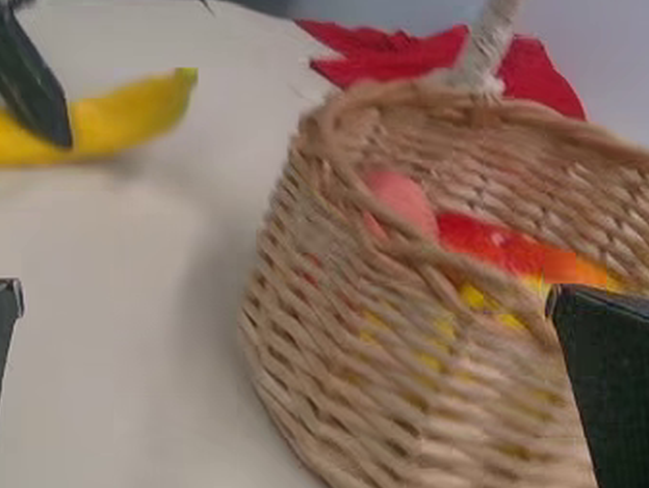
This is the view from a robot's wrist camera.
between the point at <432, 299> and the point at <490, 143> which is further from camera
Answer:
the point at <490, 143>
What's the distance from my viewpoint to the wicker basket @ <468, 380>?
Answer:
approx. 213 millimetres
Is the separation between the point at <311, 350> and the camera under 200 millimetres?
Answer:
no
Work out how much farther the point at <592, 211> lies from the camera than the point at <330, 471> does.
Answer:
approx. 137 millimetres
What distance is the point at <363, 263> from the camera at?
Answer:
approx. 220 millimetres
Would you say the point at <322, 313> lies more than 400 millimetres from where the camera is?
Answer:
no
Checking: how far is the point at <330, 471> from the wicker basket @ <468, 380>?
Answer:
approx. 60 millimetres
